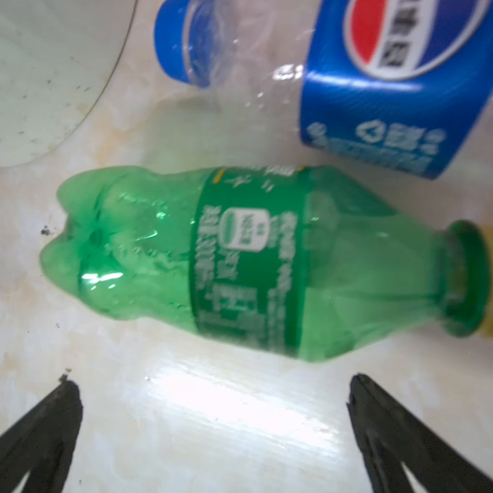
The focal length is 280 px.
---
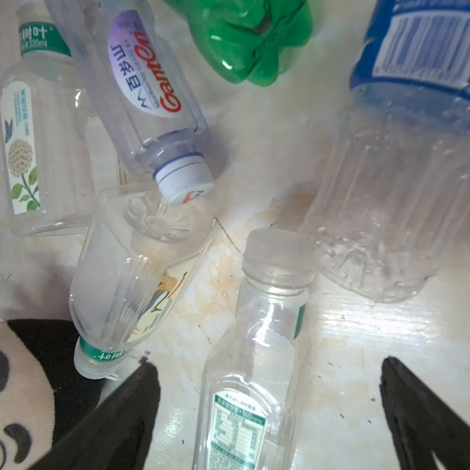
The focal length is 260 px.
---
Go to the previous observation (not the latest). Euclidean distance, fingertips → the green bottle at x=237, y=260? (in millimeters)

approximately 48 millimetres

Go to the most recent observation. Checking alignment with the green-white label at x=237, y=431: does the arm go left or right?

left

